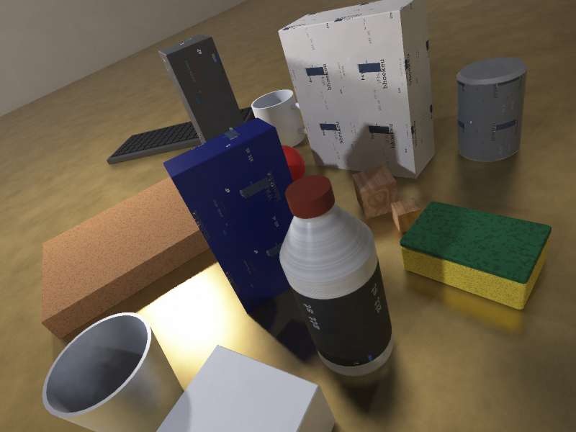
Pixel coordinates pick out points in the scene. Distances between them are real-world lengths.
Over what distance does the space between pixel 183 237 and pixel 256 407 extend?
27.7 cm

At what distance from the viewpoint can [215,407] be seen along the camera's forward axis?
0.842ft

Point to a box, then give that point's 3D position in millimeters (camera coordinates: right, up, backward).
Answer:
(364, 85), at (94, 160, -448)

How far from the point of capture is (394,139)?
471 mm

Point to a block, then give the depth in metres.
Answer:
(405, 214), 0.403 metres

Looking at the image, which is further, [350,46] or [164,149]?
[164,149]

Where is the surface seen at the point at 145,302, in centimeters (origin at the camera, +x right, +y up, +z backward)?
(-17.7, -10.6, -45.2)

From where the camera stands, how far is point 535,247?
30.4 cm

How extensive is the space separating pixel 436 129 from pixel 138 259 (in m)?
0.478

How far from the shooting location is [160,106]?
1191 millimetres

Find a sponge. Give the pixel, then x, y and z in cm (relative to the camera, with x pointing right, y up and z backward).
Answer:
(477, 251), at (16.4, -3.1, -31.7)

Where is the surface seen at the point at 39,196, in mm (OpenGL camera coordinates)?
(-576, 44, -849)

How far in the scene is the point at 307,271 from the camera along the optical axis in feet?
0.783

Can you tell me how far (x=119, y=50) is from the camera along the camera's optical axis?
2.481 metres

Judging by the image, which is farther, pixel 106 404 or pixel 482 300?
pixel 482 300

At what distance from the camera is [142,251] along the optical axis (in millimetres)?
480

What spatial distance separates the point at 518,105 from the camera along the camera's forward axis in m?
0.428

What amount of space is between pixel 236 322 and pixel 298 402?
15.5cm

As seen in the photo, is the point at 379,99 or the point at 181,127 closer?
the point at 379,99

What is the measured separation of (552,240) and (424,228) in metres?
0.122
